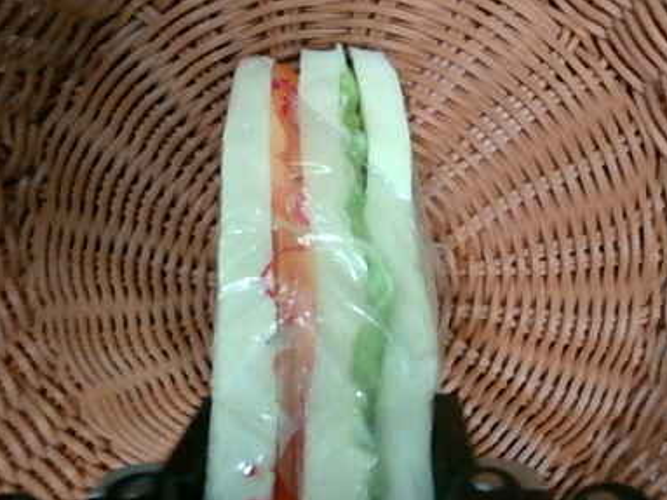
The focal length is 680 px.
Q: Is there a sandwich in this image?
A: yes
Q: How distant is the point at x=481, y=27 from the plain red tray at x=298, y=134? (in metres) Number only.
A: not in frame
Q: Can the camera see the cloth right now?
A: no
Q: Distance, the point at x=159, y=7 to the point at x=253, y=51? (in metres) Number only.
A: 0.032
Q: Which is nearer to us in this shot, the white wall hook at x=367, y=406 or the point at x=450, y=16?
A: not in the image
